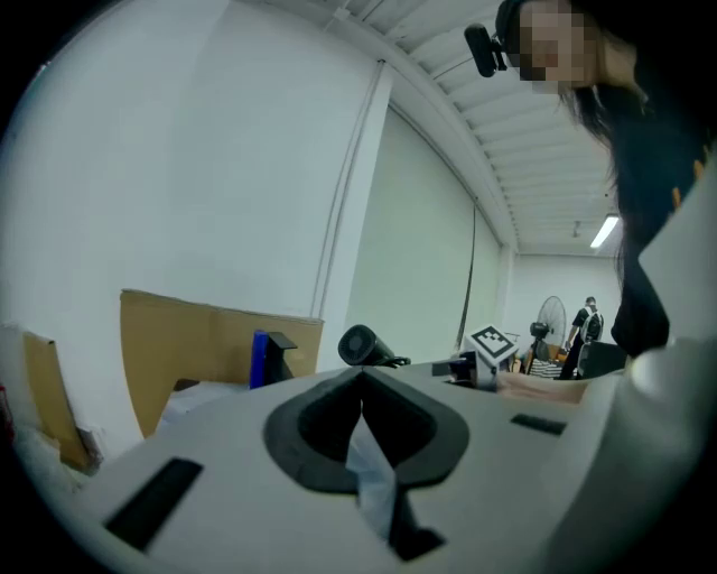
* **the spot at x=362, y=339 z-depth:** 10.6 in
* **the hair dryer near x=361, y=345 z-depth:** 10.4 in
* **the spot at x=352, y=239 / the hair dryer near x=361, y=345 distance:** 16.2 in
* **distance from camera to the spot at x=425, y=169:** 46.1 in
